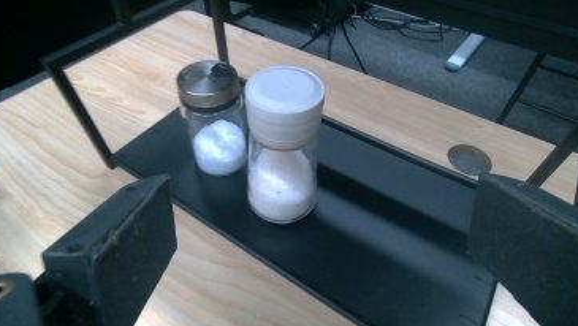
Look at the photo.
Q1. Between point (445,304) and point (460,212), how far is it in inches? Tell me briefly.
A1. Around 3.7 inches, point to point.

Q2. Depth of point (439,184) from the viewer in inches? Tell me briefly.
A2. Roughly 13.7 inches.

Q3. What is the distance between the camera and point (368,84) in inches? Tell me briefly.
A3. About 18.8 inches.

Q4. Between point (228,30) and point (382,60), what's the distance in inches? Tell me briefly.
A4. Just about 55.2 inches.

